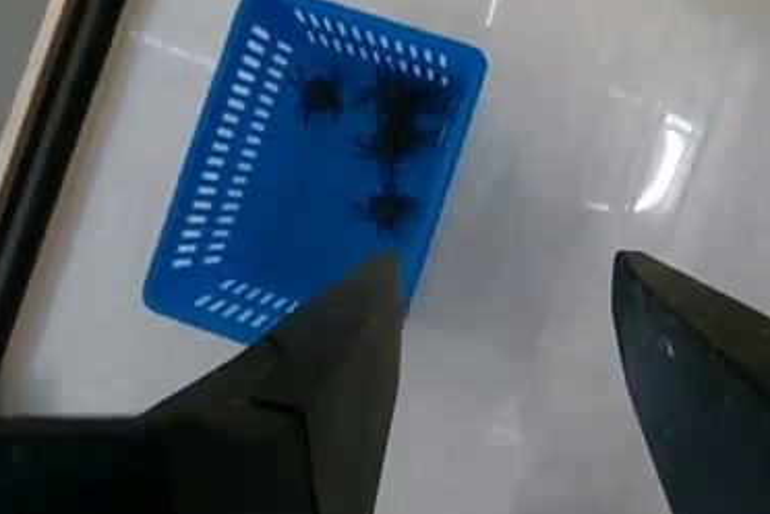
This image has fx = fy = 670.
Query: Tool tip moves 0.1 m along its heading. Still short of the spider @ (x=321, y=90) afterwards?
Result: Yep
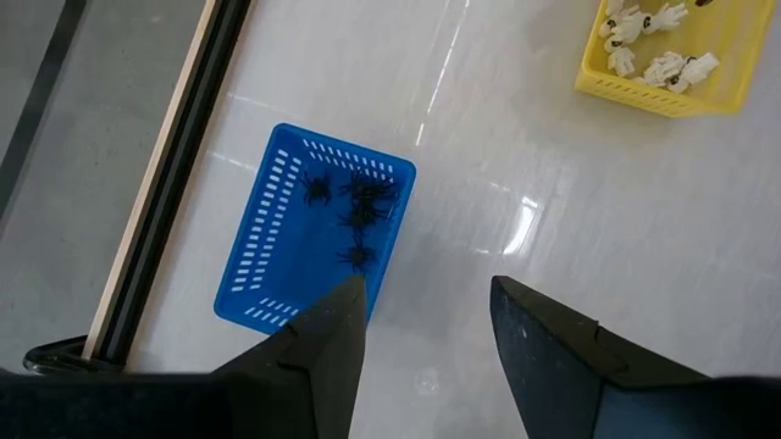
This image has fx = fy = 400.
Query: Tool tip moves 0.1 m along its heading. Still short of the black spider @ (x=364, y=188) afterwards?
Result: Yep
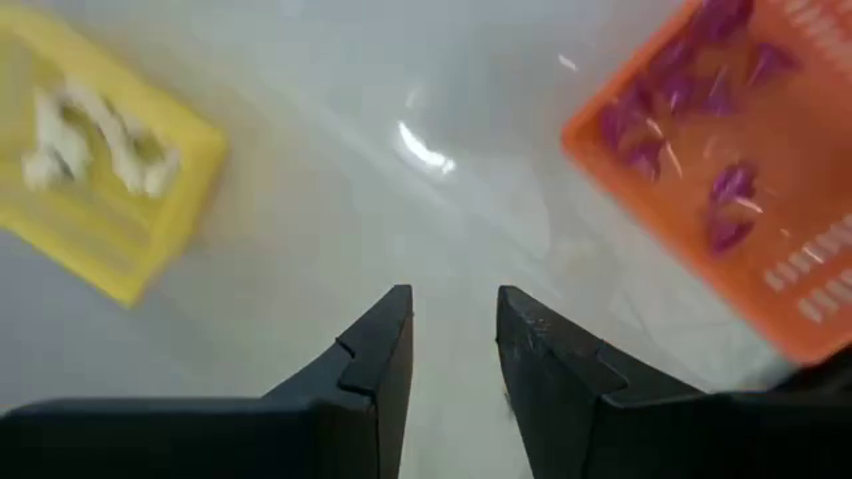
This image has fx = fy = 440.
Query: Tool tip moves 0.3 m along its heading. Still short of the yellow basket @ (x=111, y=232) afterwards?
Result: Nope
